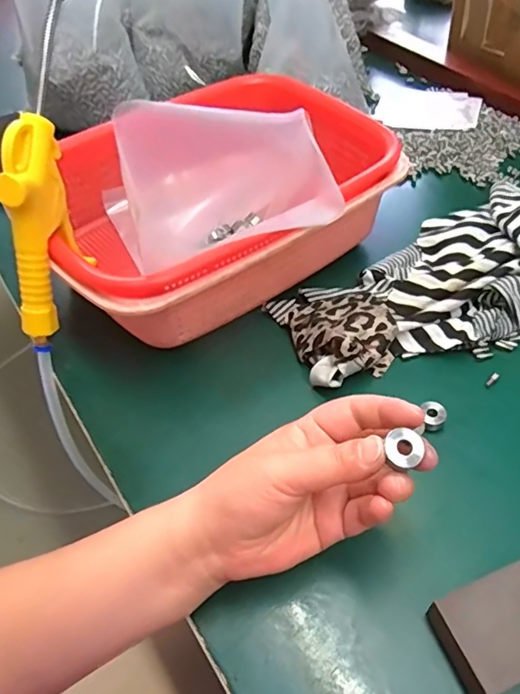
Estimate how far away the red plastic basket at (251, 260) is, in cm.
44.0
